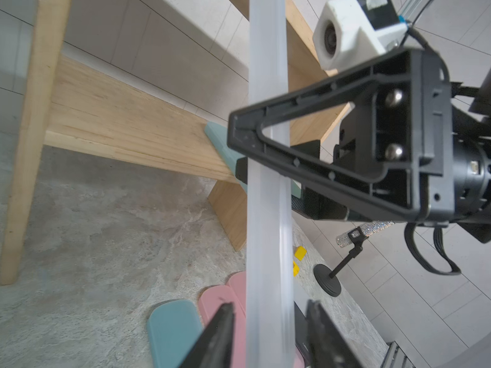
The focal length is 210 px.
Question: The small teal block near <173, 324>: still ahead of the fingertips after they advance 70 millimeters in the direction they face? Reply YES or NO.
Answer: YES

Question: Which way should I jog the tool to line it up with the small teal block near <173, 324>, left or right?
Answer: left

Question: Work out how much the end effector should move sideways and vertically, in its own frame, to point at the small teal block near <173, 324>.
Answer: left by 153 millimeters, down by 233 millimeters

